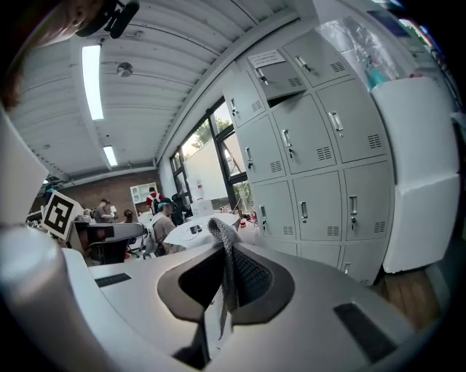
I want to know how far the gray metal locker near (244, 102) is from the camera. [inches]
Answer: 28.7
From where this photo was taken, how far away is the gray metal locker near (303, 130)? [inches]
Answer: 20.6
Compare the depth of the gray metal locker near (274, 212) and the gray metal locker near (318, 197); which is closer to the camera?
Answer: gray metal locker near (318, 197)
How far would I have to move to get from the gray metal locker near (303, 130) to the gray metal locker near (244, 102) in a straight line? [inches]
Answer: 19.7
